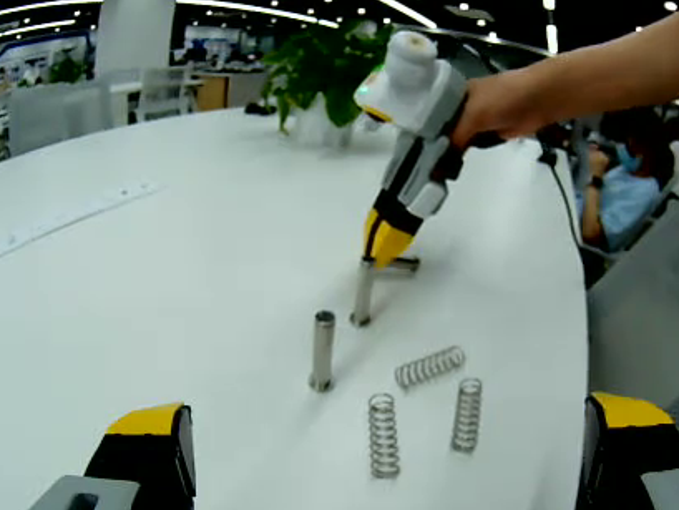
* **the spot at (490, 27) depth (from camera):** 4759 mm.
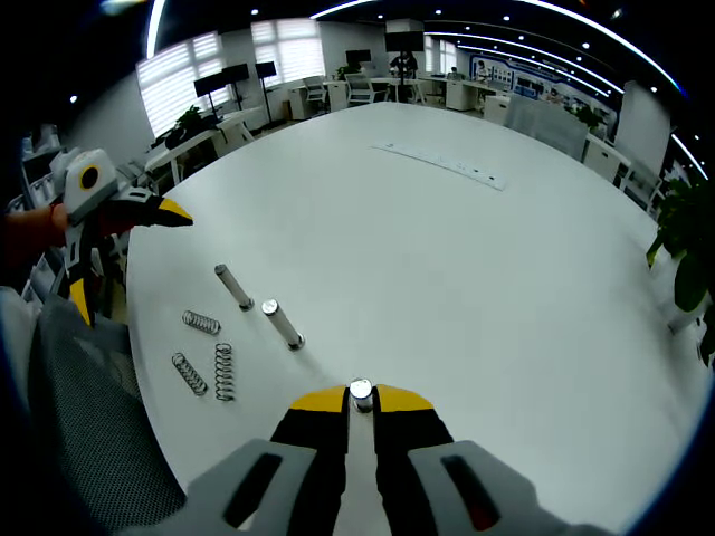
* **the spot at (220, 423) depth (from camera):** 146 mm.
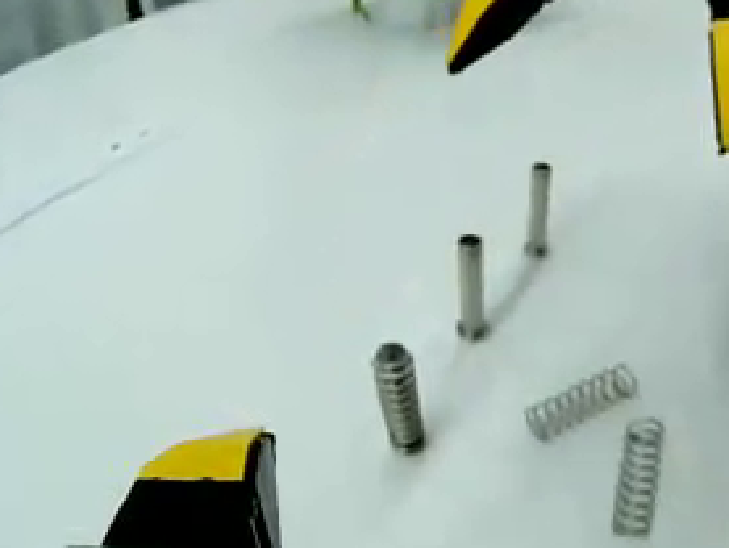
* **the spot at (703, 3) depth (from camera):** 837 mm.
